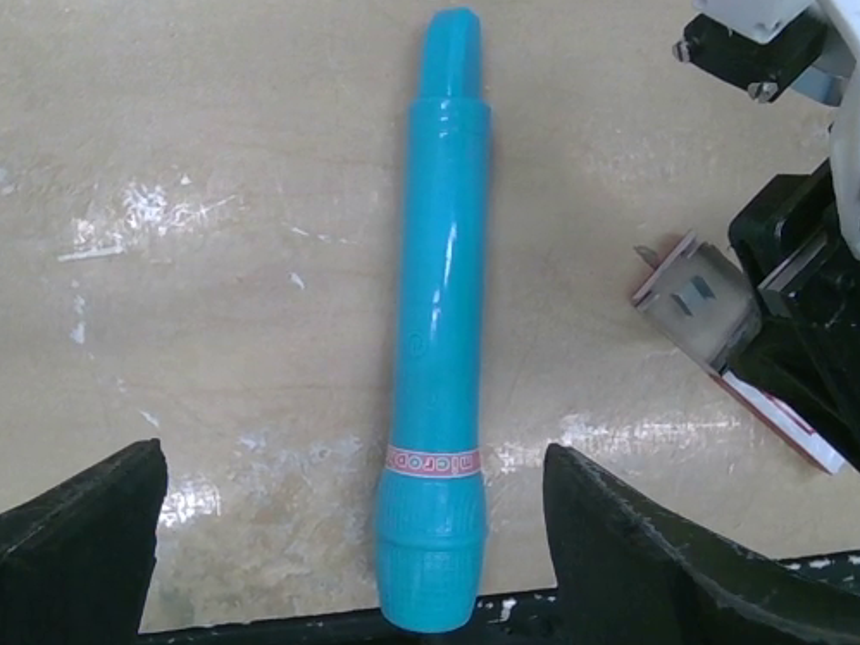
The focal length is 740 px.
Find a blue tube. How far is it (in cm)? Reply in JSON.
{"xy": [430, 490], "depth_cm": 27.3}
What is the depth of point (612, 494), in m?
0.110
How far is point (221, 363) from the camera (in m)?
0.302
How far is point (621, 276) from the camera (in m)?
0.313
